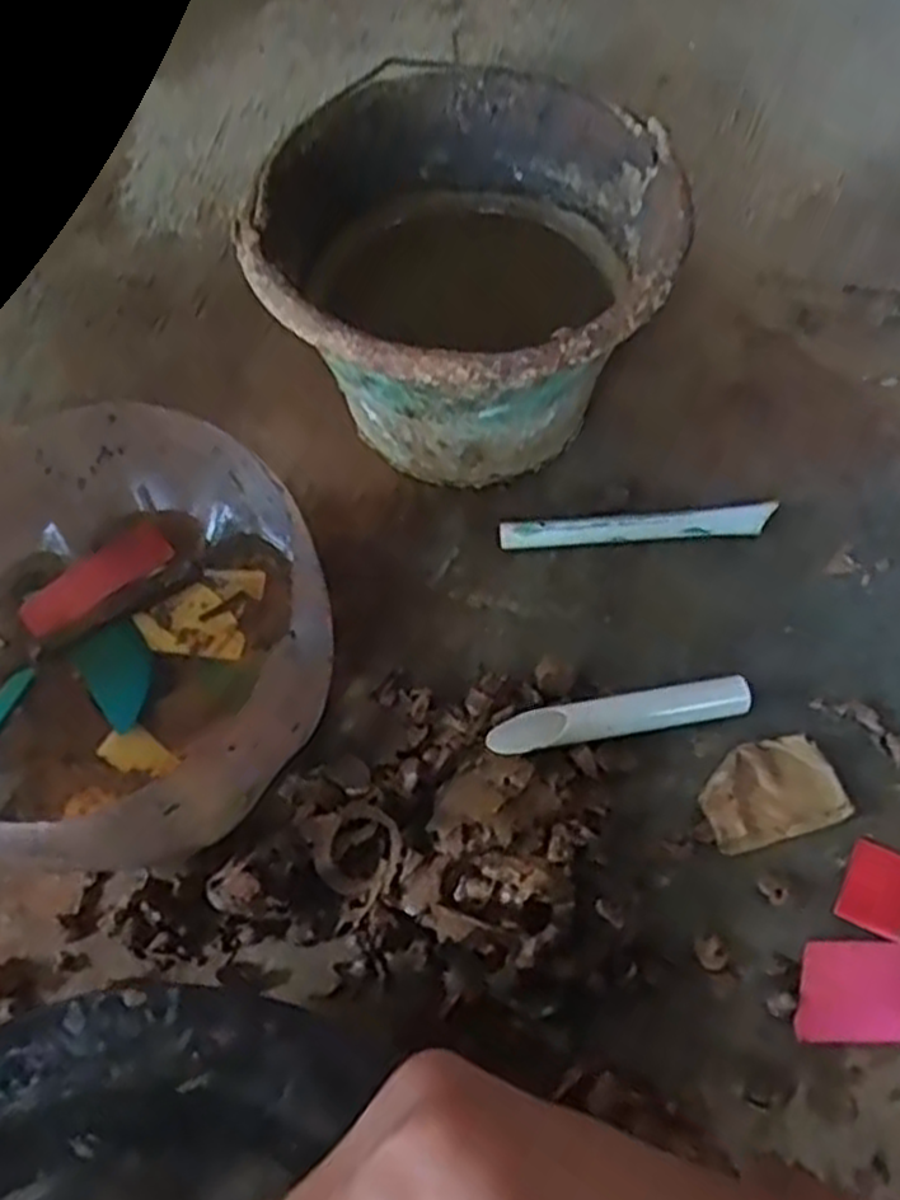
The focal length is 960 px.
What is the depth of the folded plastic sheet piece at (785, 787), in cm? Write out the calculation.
Opposite edges: (702, 813), (834, 768)
Real span ≈ 7.6 cm
Apparent span = √((834 − 702)² + (813 − 768)²) = 139 px
Distance = focal length × real span ÷ apparent span = 960 × 7.6 ÷ 139 = 52.5 cm
